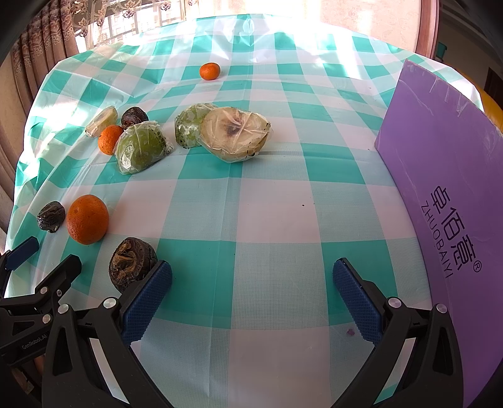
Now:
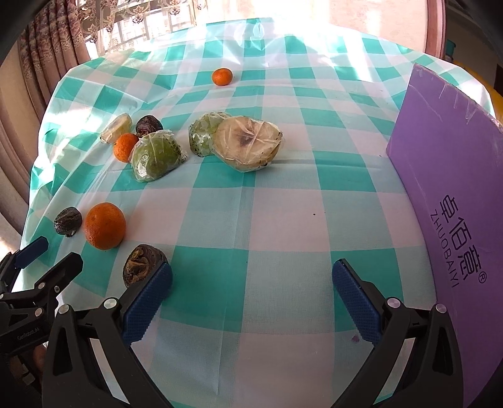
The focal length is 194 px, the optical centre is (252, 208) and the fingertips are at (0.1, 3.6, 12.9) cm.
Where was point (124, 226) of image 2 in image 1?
[107, 218]
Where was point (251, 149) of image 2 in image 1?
[238, 139]
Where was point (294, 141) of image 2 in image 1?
[282, 133]
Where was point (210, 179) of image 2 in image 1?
[195, 170]
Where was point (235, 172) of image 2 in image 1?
[222, 163]
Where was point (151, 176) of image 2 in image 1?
[135, 168]
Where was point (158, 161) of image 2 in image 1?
[143, 152]
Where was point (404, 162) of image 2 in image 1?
[393, 155]
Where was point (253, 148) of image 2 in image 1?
[240, 138]
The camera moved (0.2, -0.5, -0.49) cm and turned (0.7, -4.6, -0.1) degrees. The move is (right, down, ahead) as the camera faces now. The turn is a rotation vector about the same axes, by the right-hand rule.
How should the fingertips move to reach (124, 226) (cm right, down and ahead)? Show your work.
Same point in image 1: (107, 218)
Lens distortion: too large to triangulate
Depth by eye ≈ 13.4 cm
Right of the camera ≈ -10.6 cm
Down from the camera ≈ 1.5 cm
From the fingertips = (right, down, depth) - fingertips = (-10.6, 1.5, 13.4) - (0.1, 3.6, 12.9) = (-10.7, -2.1, 0.5) cm
Would the fingertips close on that exact spot? no
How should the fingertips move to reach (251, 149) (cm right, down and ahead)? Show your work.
Same point in image 1: (238, 139)
Lens distortion: small
Corrected for the turn = (238, 139) rotated by (-0.7, 4.6, 0.1) degrees = (254, 142)
Shift in y = 142 - 149 = -7 px, too small to triangulate
Depth by eye ≈ 15.3 cm
Right of the camera = (x - centre x) · depth / focal length = (251 - 252) · 15.3 / 194 = -0.1 cm
Down from the camera = (y - centre y) · depth / focal length = (149 - 208) · 15.3 / 194 = -4.7 cm
From the fingertips = (right, down, depth) - fingertips = (-0.1, -4.7, 15.3) - (0.1, 3.6, 12.9) = (-0.2, -8.3, 2.4) cm
Would the fingertips close on that exact spot? no
